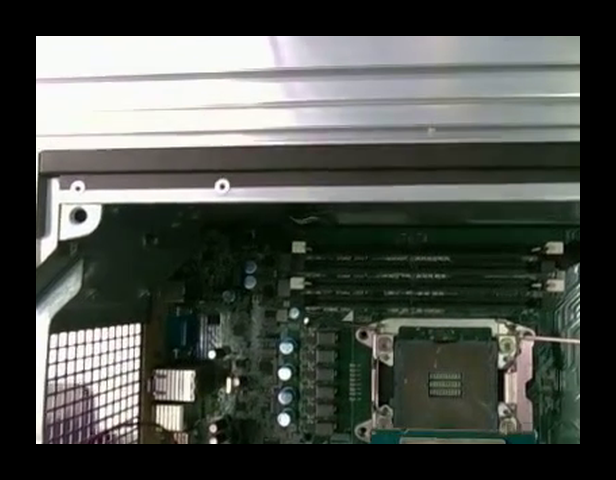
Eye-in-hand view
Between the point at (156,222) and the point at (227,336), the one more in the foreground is the point at (156,222).
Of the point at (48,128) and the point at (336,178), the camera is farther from the point at (48,128).
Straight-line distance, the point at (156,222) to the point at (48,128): 16.4 cm.
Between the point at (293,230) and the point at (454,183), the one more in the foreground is the point at (454,183).
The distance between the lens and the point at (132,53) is 35.8 cm.
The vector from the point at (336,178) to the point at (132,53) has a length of 24.3 cm.
